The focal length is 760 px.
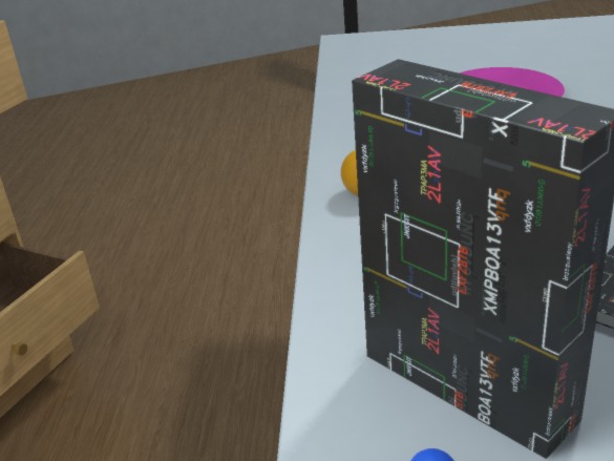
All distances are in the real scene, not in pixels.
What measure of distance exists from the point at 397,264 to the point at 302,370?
6.25 inches

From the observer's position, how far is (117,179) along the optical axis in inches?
106.35

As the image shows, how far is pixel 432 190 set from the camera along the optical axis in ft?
1.920

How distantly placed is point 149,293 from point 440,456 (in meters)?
1.594

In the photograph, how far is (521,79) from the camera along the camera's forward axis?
1297 mm

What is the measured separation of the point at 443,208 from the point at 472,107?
0.087 meters

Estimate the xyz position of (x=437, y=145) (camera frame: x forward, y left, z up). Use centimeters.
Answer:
(56.2, -9.6, 6.3)

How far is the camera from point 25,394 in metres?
1.763

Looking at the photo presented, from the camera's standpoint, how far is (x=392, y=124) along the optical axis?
587mm

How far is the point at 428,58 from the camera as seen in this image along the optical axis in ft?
4.754

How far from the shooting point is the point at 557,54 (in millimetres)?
1409

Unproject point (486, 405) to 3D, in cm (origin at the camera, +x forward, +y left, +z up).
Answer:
(64.8, -15.2, -14.9)

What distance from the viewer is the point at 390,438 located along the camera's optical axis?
0.656 metres

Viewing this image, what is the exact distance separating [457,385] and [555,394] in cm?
9.9

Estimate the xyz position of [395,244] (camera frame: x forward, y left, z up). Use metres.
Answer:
(0.644, -0.074, -0.012)

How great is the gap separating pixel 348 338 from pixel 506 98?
12.73 inches

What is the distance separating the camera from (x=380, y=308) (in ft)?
2.287
